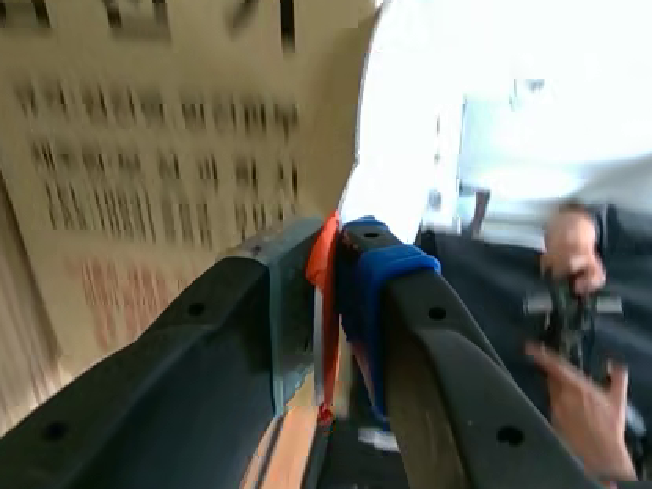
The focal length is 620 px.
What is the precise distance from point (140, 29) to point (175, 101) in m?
0.018

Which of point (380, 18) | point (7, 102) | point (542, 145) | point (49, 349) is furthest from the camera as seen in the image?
point (542, 145)

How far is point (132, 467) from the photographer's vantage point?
0.221ft

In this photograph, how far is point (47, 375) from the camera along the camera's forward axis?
213mm

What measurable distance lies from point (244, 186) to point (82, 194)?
45 mm

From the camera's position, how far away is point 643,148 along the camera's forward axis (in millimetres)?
2734

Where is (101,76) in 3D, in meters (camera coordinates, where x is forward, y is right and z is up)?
(0.149, -0.053, 0.040)

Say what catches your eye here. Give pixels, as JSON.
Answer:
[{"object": "person", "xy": [589, 387]}, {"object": "disc", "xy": [391, 118]}]

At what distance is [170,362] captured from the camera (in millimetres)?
76

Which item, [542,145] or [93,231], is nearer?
[93,231]

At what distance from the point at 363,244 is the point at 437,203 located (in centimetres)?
260.4

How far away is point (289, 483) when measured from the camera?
24.72 inches

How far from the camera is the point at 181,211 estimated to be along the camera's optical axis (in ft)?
0.551

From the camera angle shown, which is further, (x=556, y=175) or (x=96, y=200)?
(x=556, y=175)

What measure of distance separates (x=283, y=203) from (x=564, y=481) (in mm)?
112

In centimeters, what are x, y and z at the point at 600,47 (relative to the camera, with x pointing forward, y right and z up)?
(245.8, 115.8, 83.0)

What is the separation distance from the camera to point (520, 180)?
10.346 feet

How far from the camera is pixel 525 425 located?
65 millimetres
